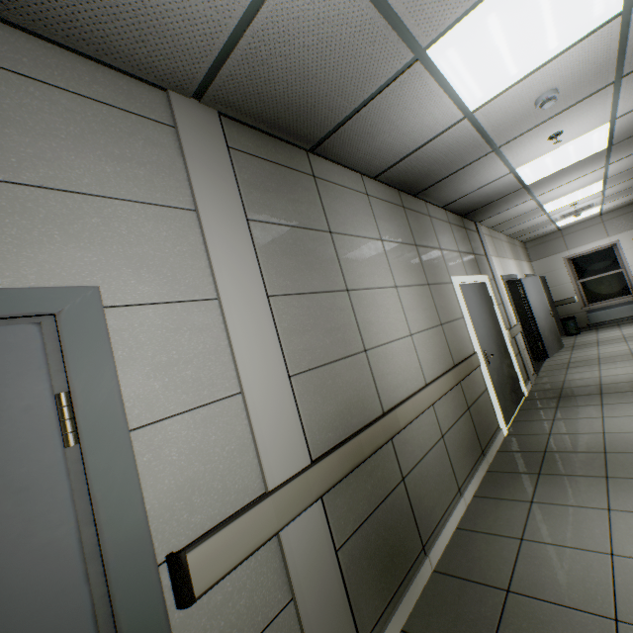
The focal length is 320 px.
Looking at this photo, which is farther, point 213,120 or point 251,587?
point 213,120

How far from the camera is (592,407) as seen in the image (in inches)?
165

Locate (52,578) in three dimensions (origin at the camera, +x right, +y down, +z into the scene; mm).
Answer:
(-784, 778, 941)

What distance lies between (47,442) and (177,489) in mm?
482

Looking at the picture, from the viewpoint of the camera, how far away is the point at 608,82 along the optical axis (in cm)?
279

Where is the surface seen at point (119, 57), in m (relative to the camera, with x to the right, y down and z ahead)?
(-0.93, -1.22, 1.49)

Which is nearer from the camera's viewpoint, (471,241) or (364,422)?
(364,422)

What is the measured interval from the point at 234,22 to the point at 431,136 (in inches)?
78.9

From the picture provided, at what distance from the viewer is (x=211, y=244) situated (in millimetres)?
1641

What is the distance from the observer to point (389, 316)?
283 centimetres

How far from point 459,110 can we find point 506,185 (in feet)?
8.64

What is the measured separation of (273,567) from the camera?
1448mm

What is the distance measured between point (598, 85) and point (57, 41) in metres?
3.97

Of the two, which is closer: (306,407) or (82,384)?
(82,384)

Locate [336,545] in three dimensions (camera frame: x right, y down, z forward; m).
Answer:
(0.11, 1.26, 1.74)

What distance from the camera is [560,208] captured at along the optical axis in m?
7.07

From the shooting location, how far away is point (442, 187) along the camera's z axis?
160 inches

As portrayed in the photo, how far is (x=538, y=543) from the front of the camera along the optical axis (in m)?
2.23

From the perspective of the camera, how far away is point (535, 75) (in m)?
2.43

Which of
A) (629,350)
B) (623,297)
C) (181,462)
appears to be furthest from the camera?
(623,297)

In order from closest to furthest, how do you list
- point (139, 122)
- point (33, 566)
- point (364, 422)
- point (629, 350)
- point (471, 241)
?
point (33, 566)
point (139, 122)
point (364, 422)
point (471, 241)
point (629, 350)

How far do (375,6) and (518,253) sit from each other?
377 inches

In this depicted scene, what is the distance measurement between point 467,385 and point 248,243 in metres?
3.12
